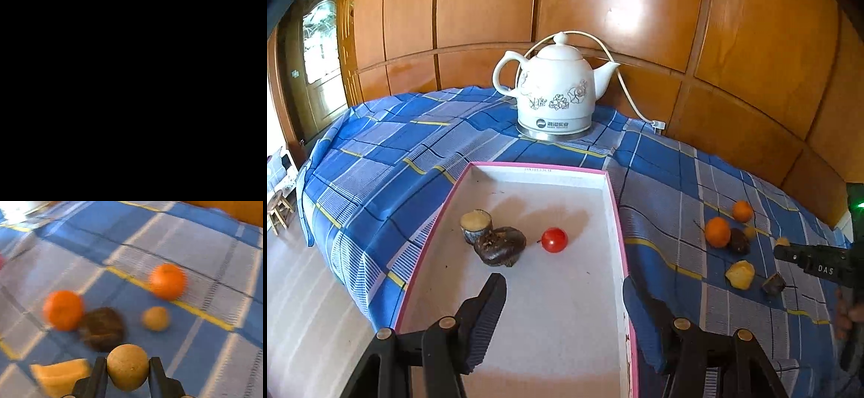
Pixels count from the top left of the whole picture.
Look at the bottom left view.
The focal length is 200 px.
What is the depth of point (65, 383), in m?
0.15
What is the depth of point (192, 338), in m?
0.19
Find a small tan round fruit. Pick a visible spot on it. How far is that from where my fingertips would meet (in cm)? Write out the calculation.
Where the fingertips would meet: at (129, 364), depth ≈ 12.9 cm
Small tan round fruit: at (128, 371), depth ≈ 10.8 cm
Forward = object depth − fingertip depth = 10.8 − 12.9 = -2.1 cm
Right of the fingertips ≈ -0.1 cm
Down from the fingertips ≈ -0.2 cm
Straight-line distance = √(forward² + right² + down²) = √((-2.1)² + (-0.1)² + (-0.2)²) = 2.1 cm
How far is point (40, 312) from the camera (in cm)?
22.1
